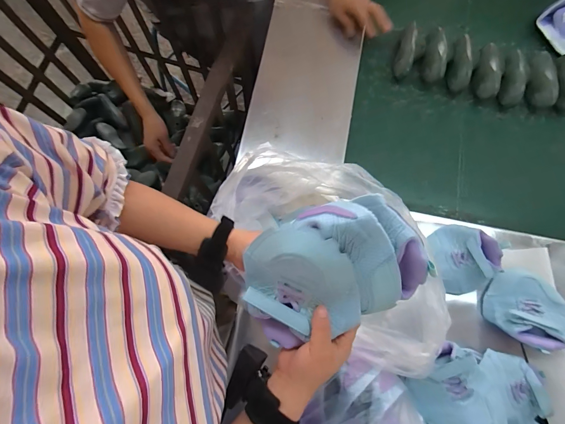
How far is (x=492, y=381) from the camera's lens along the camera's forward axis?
0.51 meters

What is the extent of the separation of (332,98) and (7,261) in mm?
700

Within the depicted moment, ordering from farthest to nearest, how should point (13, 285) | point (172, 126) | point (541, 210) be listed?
point (172, 126) > point (541, 210) > point (13, 285)

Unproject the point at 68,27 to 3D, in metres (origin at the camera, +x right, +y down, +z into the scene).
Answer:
(-0.697, -0.599, 0.965)

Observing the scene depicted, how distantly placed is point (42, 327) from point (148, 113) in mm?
669

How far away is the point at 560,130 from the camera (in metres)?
0.78

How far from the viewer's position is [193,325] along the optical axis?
278 mm

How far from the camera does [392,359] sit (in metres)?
0.45

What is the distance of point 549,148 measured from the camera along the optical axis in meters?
0.77

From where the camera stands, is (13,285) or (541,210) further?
(541,210)

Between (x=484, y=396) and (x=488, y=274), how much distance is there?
0.727 ft

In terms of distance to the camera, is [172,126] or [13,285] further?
[172,126]

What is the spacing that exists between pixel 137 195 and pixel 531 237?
0.82 meters

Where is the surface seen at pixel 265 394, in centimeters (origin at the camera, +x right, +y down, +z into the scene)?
(-1.9, 20.7, 33.7)

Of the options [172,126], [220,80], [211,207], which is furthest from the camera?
[172,126]

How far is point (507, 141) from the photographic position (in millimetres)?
761

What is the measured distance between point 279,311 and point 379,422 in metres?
0.22

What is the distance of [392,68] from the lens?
0.77 meters

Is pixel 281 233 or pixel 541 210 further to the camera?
pixel 541 210

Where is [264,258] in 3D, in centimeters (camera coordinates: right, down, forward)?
(-2.1, 5.2, 33.2)

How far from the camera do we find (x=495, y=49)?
2.531ft

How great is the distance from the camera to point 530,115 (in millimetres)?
777

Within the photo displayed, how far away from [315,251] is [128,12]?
1823 millimetres
